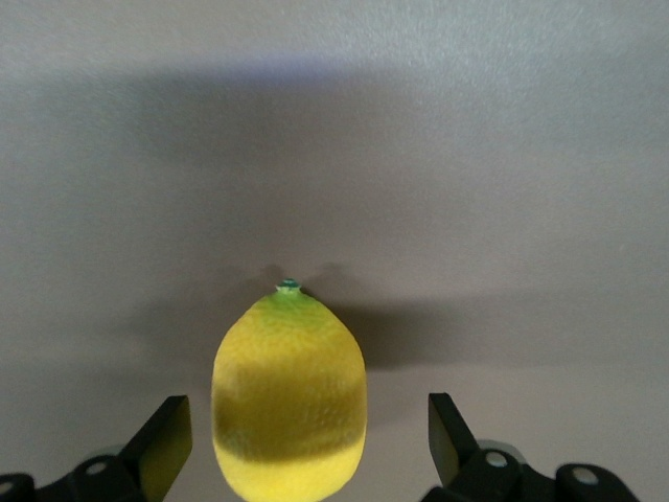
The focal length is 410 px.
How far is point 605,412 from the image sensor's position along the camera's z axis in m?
0.186

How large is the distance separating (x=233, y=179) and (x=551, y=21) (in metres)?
0.119

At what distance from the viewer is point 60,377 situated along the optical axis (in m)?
0.192

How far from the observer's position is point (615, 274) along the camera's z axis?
16.0 centimetres

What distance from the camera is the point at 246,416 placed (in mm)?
132

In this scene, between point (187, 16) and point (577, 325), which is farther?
point (577, 325)

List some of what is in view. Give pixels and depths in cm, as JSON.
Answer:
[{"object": "lemon", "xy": [290, 396], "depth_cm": 13.1}]

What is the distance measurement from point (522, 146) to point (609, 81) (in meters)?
0.033

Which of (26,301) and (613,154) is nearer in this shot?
(613,154)

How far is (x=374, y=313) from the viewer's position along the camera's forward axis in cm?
17.1

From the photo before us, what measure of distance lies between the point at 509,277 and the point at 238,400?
113 millimetres

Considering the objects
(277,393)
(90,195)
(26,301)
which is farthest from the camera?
(26,301)

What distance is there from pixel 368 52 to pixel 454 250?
0.079 metres

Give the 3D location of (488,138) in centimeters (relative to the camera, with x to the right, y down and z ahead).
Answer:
(5.3, -4.0, 14.2)

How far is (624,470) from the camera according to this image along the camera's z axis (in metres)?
0.199

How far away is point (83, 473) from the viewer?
100 millimetres

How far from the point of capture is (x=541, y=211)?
15.1 centimetres

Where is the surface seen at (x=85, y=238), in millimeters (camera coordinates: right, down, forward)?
(-103, -6, 164)
